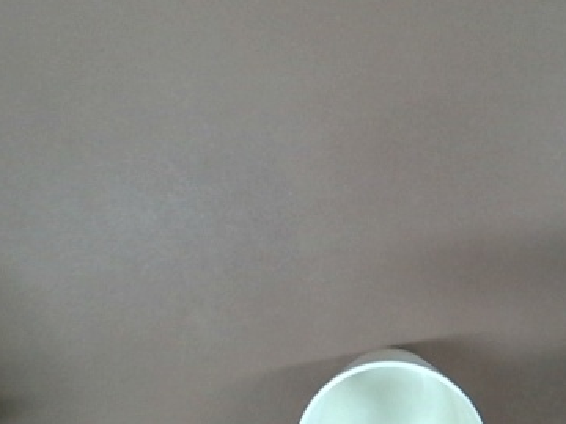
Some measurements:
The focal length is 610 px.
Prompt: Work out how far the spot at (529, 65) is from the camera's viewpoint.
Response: The spot at (529, 65) sits about 30.4 centimeters away.

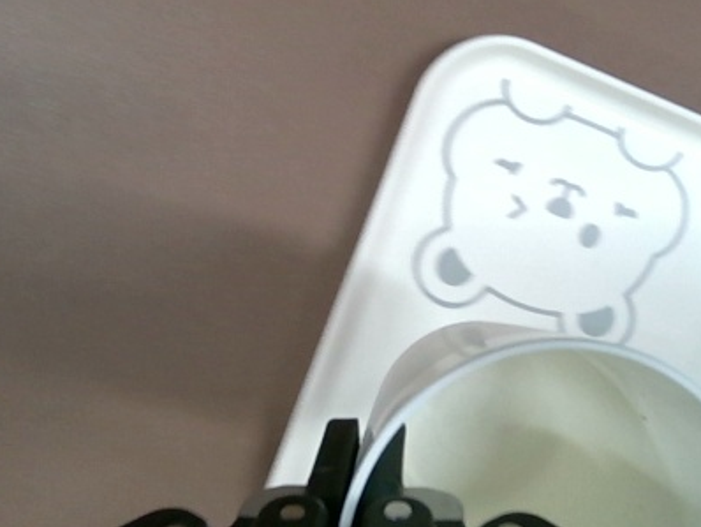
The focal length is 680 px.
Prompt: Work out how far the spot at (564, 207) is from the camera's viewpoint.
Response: The spot at (564, 207) sits about 26.0 centimeters away.

